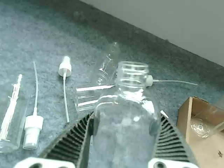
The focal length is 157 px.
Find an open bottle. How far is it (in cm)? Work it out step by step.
Position in the image: (130, 105)
Edge pixels: (94, 114), (159, 114)
Span in pixels = 159 - 94 = 65 px
Real span: about 4.6 cm
Depth = focal length * real span / span in pixels = 157 * 4.6 / 65 = 11.1 cm
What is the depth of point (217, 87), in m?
0.39
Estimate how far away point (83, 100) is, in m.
0.28
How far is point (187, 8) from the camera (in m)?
0.39
